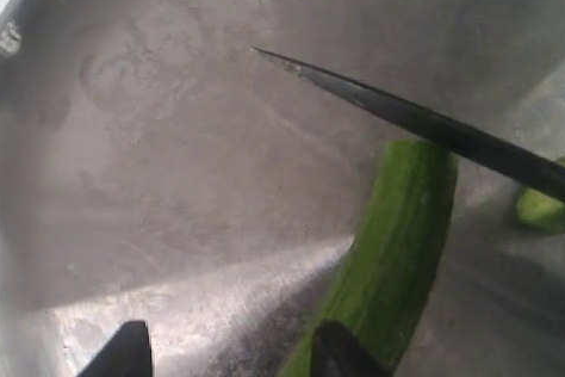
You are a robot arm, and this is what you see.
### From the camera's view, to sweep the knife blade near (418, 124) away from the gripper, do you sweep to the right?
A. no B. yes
B.

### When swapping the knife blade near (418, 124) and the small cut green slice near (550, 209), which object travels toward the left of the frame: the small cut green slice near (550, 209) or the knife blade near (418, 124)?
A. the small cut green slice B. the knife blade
A.

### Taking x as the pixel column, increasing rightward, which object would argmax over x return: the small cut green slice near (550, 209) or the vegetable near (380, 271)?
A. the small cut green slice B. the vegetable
A.

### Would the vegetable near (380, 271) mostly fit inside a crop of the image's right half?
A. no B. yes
B.

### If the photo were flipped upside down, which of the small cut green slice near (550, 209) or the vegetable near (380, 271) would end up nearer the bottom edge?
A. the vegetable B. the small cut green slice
B.

